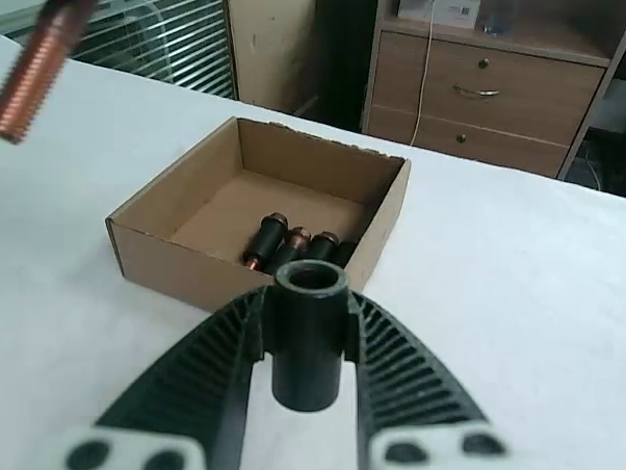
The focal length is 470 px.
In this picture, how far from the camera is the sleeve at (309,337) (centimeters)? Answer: Close to 12.7 centimeters.
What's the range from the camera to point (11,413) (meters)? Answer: Its depth is about 0.242 meters.
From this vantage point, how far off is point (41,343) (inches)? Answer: About 10.8 inches from the camera.
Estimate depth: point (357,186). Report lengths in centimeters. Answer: It's 37.7 centimeters away.
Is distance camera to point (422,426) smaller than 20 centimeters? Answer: yes
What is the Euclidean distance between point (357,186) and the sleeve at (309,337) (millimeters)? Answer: roughly 262 millimeters
